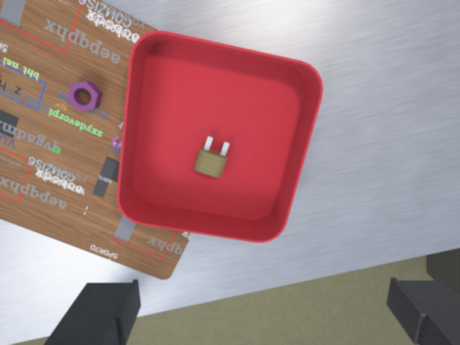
Measured at the fingertips, my distance to the nut is 14.1 in.
You point straight at the bin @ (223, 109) after moving 0.7 in left and 1.0 in up.
The side of the gripper that the charger is on is the left.
